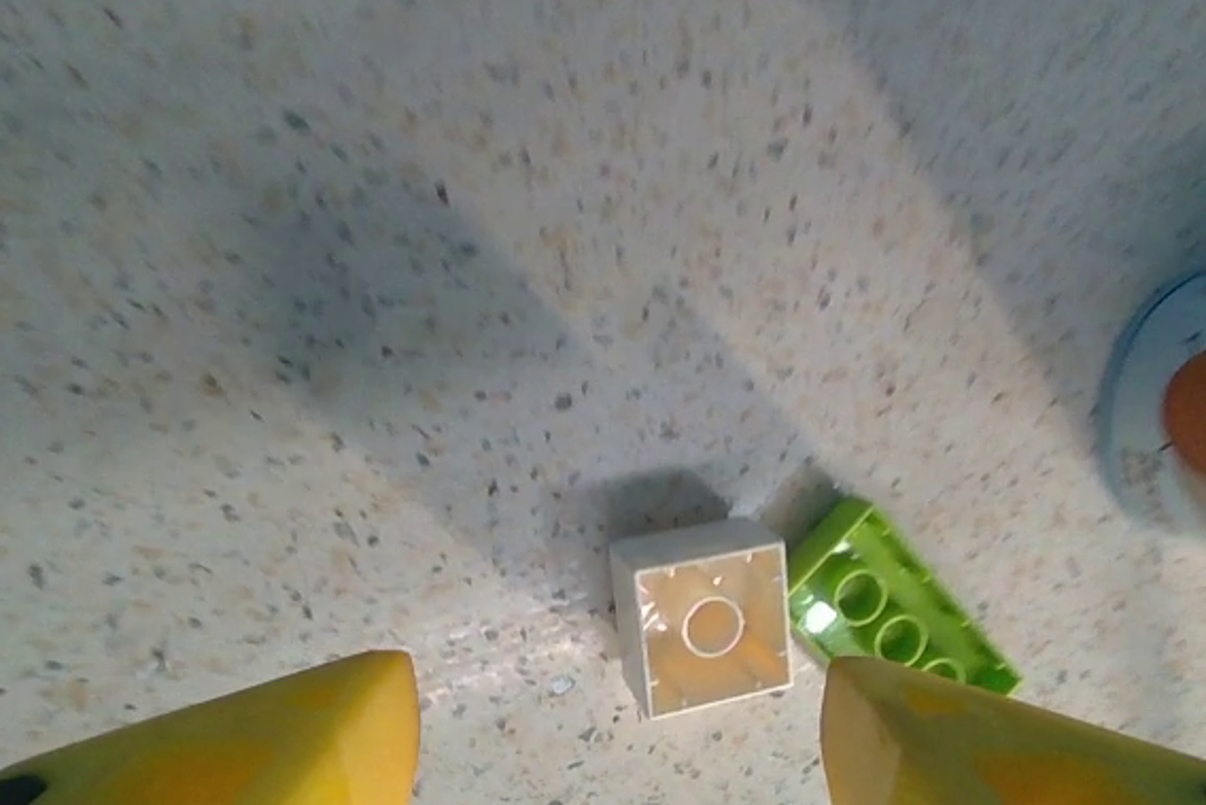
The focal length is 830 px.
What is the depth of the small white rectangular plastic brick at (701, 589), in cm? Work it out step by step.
Physical span ≈ 3.5 cm
Endpoints: (691, 528), (720, 702)
Apparent span = √((720 − 691)² + (702 − 528)²) = 176 px
Distance from the camera = focal length × physical span ÷ apparent span = 830 × 3.5 ÷ 176 = 16.5 cm
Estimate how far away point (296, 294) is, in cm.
15.7
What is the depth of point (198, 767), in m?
0.07
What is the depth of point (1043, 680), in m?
0.21
